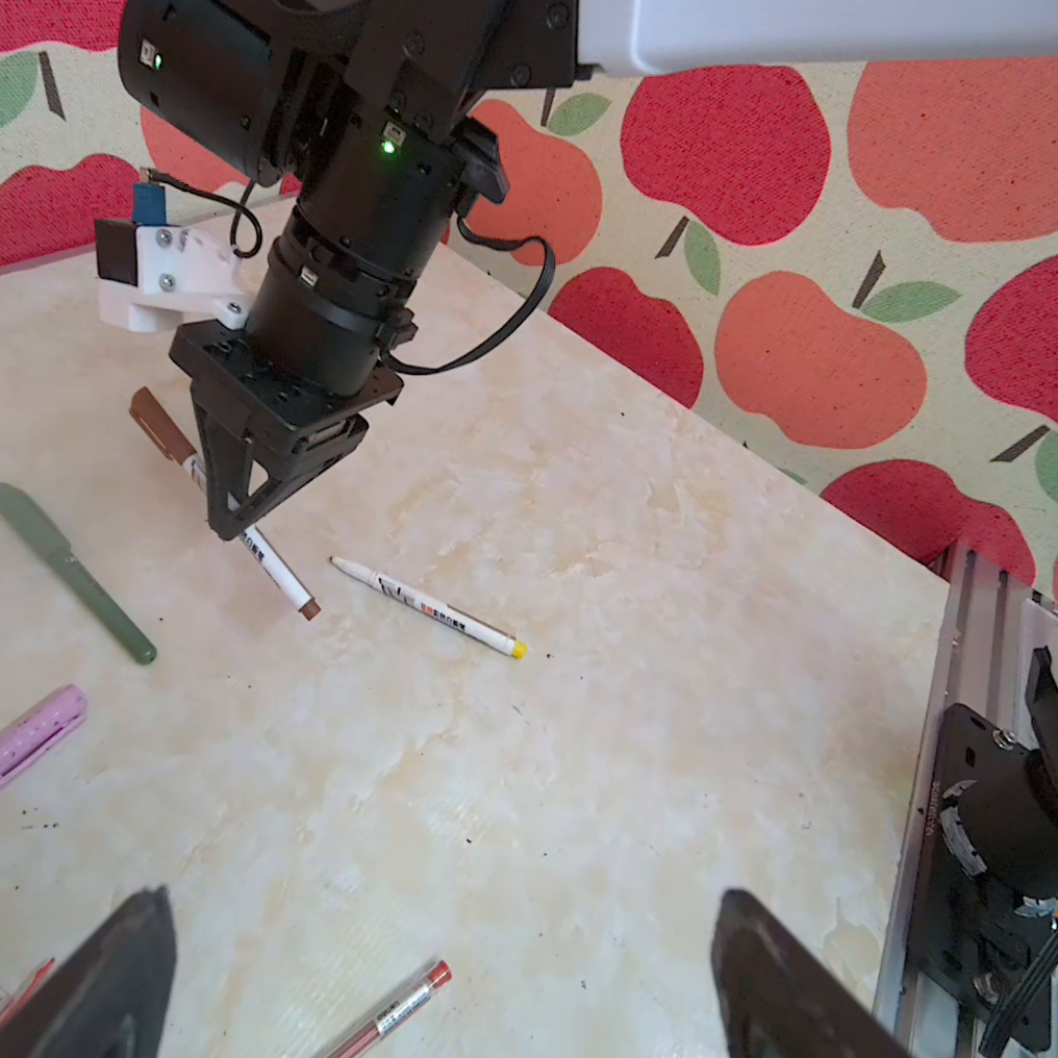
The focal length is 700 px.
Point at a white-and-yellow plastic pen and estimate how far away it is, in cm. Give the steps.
Location: (426, 605)
Edges: (331, 558), (524, 653)
Apparent size = √((524 − 331)² + (653 − 558)²) = 215 px
True size ≈ 13.0 cm
Depth = focal length × true size ÷ apparent size = 700 × 13.0 ÷ 215 = 42.3 cm
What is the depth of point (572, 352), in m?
0.686
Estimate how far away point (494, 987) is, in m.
0.310
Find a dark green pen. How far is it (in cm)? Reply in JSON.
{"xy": [74, 571], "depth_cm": 37.6}
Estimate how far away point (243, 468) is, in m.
0.334
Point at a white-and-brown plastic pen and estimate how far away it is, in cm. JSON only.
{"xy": [280, 576], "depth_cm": 37.9}
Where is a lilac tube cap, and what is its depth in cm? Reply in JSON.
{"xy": [20, 740], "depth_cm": 31.4}
